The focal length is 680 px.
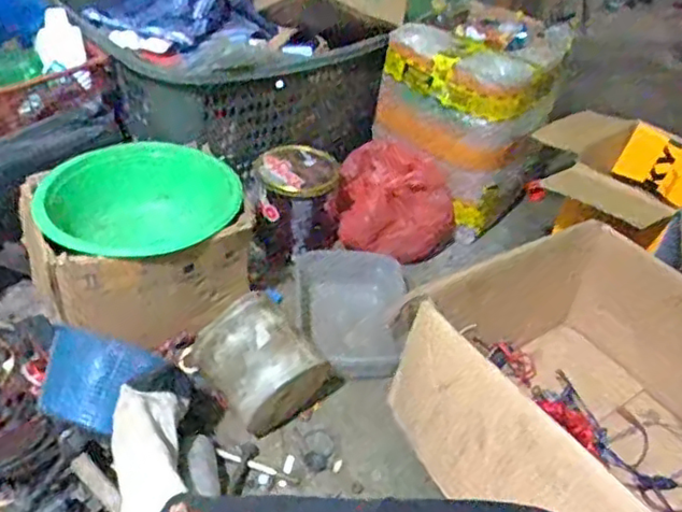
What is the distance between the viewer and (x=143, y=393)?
757mm

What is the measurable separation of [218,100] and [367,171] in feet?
1.08

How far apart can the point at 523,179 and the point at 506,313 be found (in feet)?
0.90

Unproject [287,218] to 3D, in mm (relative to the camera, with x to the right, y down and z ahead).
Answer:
(-89, -62, 1139)

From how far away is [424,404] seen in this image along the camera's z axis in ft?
2.71

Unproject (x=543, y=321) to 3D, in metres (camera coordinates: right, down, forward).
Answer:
(0.319, 0.103, 1.055)

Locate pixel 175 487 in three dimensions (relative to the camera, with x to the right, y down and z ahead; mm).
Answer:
(-174, 245, 717)

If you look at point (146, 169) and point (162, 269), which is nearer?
point (162, 269)

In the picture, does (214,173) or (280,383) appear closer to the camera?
(280,383)

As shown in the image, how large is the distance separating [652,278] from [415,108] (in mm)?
507

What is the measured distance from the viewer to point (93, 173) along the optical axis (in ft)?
3.15

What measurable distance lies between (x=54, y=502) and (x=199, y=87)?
627 mm

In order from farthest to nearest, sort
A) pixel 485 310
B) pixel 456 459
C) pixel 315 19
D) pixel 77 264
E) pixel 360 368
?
pixel 315 19, pixel 485 310, pixel 360 368, pixel 77 264, pixel 456 459

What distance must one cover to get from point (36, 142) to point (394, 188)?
1.879 ft

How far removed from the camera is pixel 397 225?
1213 mm

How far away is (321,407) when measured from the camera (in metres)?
0.92

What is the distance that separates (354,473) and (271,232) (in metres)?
0.45

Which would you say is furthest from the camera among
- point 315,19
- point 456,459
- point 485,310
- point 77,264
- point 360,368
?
point 315,19

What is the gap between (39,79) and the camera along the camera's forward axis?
1.05 metres

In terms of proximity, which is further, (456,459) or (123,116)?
(123,116)

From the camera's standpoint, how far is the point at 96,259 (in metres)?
0.87

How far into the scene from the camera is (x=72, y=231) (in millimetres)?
909

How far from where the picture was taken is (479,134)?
3.853 feet
